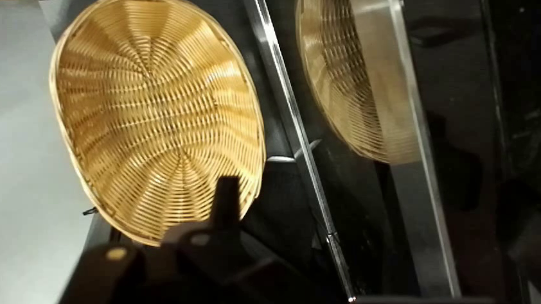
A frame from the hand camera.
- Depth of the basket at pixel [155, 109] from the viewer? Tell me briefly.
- The range from the camera to the basket at pixel [155, 109] is 44.9 cm.
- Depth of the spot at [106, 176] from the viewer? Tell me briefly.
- The range from the camera to the spot at [106, 176] is 42.7 cm.
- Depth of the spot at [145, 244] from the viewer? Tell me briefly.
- The range from the camera to the spot at [145, 244] is 43.3 cm.
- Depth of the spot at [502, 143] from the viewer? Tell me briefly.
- The range from the camera to the spot at [502, 143] is 16.0 cm.
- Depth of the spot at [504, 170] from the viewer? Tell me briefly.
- The range from the camera to the spot at [504, 170] is 16.4 cm.
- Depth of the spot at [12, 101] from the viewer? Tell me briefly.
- The range from the camera to the spot at [12, 101] is 130.2 cm.
